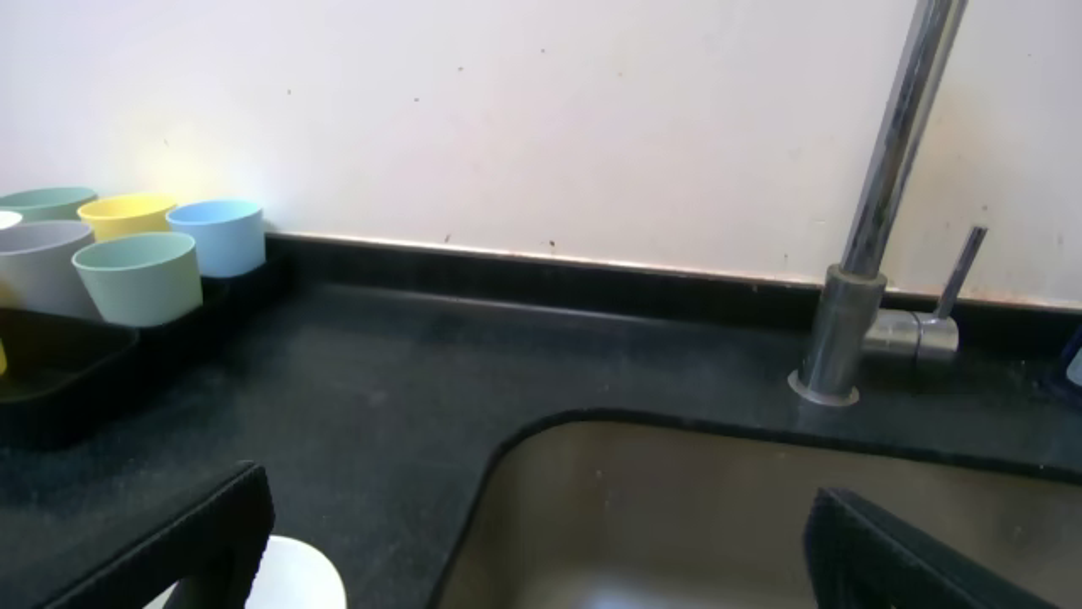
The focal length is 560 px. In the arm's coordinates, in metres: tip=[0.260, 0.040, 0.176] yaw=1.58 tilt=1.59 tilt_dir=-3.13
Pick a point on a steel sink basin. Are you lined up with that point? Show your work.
Steel sink basin: pixel (633, 516)
Where the gripper would land if lowered vertically: below the image
Error right in the image ≈ 0.059 m
Error up in the image ≈ 0.202 m
Image right, in the arm's axes = (cos(yaw), sin(yaw)) = (cos(1.58), sin(1.58)) = (-0.009, 1.000)
Image up, in the arm's axes = (-sin(yaw), cos(yaw)) = (-1.000, -0.009)
Move = error right * image right + error up * image up = 0.059 * (-0.009, 1.000) + 0.202 * (-1.000, -0.009) = (-0.203, 0.057) m
Target = tip + move = (0.260, 0.040) + (-0.203, 0.057) = (0.057, 0.097) m
Length of the move = sqrt((-0.203)^2 + 0.057^2) = 0.211 m
Lined up (within 0.02 m)? 0.211 >= 0.02, so no
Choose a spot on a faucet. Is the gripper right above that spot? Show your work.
Faucet: pixel (854, 330)
Where the gripper would land if lowered vertically: below the image
Error right in the image ≈ 0.209 m
Error up in the image ≈ 0.259 m
Image right, in the arm's axes = (cos(yaw), sin(yaw)) = (cos(1.58), sin(1.58)) = (-0.009, 1.000)
Image up, in the arm's axes = (-sin(yaw), cos(yaw)) = (-1.000, -0.009)
Move = error right * image right + error up * image up = 0.209 * (-0.009, 1.000) + 0.259 * (-1.000, -0.009) = (-0.261, 0.207) m
Target = tip + move = (0.260, 0.040) + (-0.261, 0.207) = (-0.001, 0.247) m
Length of the move = sqrt((-0.261)^2 + 0.207^2) = 0.333 m
Lined up (within 0.02 m)? 0.333 >= 0.02, so no
